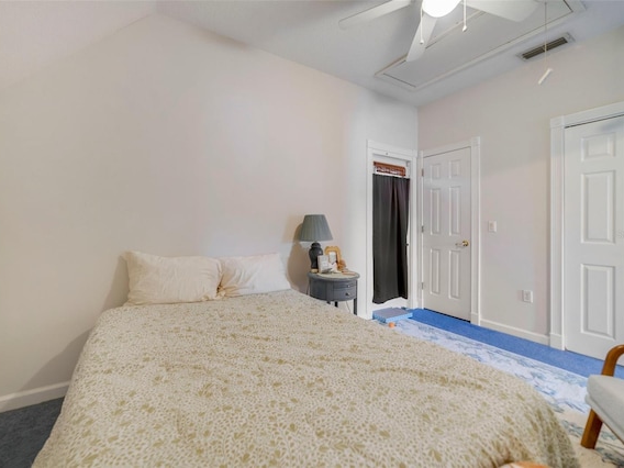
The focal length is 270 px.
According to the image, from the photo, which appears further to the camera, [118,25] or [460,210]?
[460,210]

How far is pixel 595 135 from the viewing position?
2.42 m

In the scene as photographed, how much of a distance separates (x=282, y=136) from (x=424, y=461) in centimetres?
256

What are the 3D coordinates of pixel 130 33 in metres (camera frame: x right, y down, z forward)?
(-1.35, -1.49, 1.99)

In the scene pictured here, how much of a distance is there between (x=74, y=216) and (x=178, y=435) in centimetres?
180

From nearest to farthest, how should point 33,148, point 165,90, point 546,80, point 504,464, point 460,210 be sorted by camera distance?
1. point 504,464
2. point 33,148
3. point 165,90
4. point 546,80
5. point 460,210

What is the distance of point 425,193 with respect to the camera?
371cm

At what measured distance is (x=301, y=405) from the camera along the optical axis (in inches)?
31.5

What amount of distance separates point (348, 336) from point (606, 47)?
324cm

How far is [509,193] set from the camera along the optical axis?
2.93 m

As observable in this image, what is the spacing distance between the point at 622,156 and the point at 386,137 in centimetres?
205

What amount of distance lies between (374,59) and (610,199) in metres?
2.37

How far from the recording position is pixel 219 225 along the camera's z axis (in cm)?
231

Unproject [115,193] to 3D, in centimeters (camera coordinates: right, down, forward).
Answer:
(-141, -29, 192)

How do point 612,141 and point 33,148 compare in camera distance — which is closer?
point 33,148

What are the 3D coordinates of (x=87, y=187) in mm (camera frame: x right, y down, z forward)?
(-1545, -321, 1835)

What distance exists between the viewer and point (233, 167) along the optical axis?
7.82ft

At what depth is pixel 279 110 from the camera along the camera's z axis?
2.65 meters

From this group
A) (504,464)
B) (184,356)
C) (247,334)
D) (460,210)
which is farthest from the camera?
(460,210)

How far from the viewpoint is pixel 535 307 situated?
276 centimetres

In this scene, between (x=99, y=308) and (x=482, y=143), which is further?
(x=482, y=143)

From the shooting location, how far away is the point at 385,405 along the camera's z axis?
81cm

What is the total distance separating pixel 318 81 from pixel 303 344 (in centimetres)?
269
